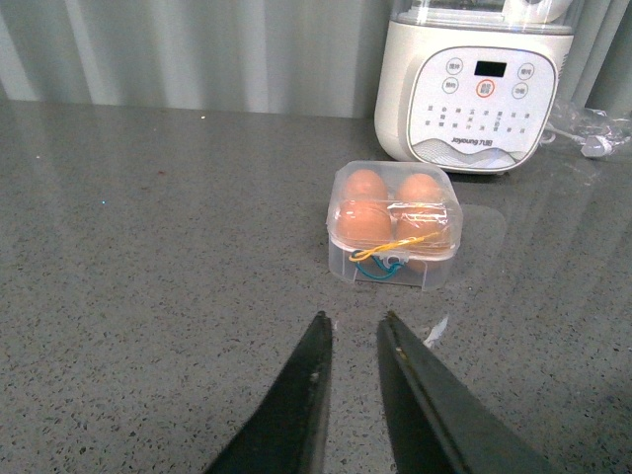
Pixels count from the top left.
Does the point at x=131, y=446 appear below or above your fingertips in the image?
below
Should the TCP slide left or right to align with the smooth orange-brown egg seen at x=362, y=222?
right
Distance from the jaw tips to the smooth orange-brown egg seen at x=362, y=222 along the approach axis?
about 17.8 cm
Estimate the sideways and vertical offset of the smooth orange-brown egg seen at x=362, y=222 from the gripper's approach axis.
2.6 cm right, then 6.2 cm down
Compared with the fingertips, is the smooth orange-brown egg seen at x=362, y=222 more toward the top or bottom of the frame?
top
